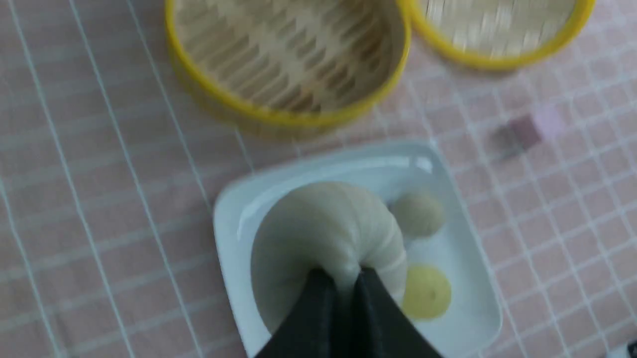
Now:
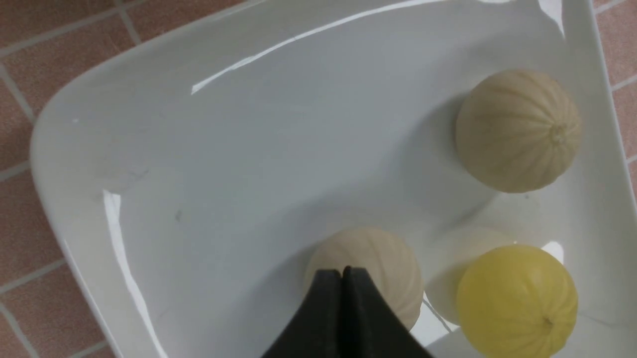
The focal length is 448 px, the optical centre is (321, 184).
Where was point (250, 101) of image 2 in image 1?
[295, 177]
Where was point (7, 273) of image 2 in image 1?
[171, 250]
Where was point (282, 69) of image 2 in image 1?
[310, 163]
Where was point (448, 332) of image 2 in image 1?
hidden
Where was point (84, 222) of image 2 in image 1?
[218, 224]
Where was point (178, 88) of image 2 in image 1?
[264, 168]
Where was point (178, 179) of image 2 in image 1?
[259, 210]
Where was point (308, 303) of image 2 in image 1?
on the gripper
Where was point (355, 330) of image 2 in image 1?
on the gripper
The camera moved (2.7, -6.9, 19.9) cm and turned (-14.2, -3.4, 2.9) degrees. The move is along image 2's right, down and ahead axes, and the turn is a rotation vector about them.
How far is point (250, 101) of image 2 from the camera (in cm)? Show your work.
Match in image 1: (295, 177)
Lens distortion: small
Without the rotation = (295, 177) rotated by (14.2, 3.4, -2.9) degrees = (318, 64)
Disparity in x = 318 - 250 = 68 px
Pixels from centre = 318 - 321 = -3 px
Depth = (focal length * move right - pixels from centre * move ahead) / disparity = (448 * 2.7 - (-3) * 19.9) / 68 = (1209.6 - (-59.7)) / 68 = 1269.3 / 68 = 18.7 cm
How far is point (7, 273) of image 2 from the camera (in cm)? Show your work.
Match in image 1: (171, 250)
Lens distortion: small
Without the rotation = (171, 250) rotated by (14.2, 3.4, -2.9) degrees = (202, 145)
Disparity in x = 202 - 7 = 195 px
Pixels from centre = 202 - 321 = -119 px
Depth = (focal length * move right - pixels from centre * move ahead) / disparity = (448 * 2.7 - (-119) * 19.9) / 195 = (1209.6 - (-2368.1)) / 195 = 3577.7 / 195 = 18.3 cm
